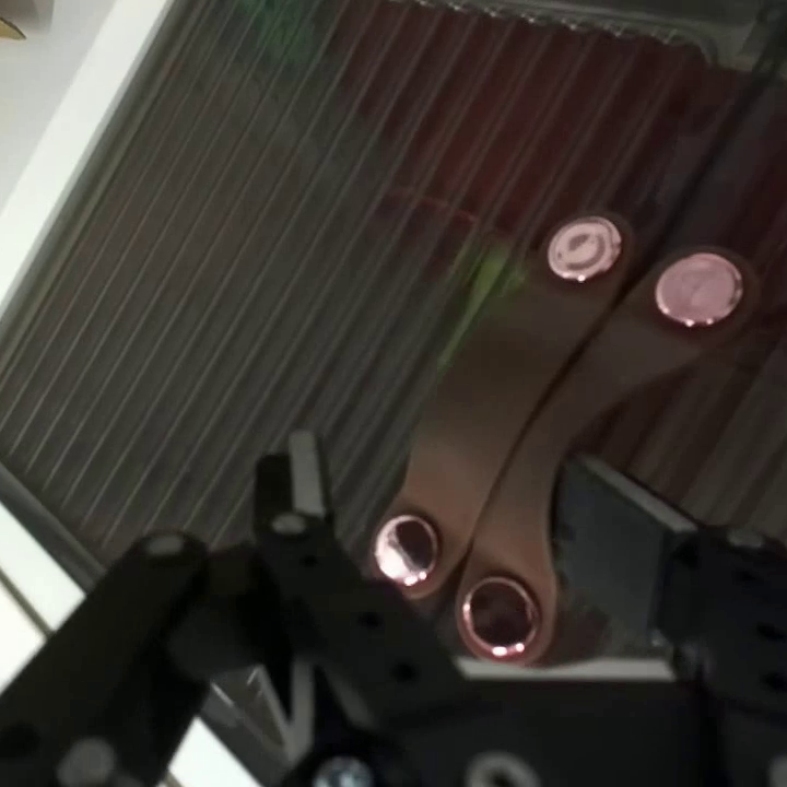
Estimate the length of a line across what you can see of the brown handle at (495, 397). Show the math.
Actual size: about 2.0 cm
Edges: (448, 369), (529, 417)
Apparent size = sqrt((529 - 448)^2 + (417 - 369)^2) = 94 px
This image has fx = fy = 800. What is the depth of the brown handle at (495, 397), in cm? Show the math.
Depth = focal length * actual size / apparent size = 800 * 2.0 / 94 = 17.0 cm
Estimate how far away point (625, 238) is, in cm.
17.0
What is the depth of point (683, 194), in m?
0.173
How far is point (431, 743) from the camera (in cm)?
7.5
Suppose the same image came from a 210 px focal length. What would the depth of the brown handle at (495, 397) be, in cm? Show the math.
Depth = focal length * actual size / apparent size = 210 * 2.0 / 94 = 4.5 cm
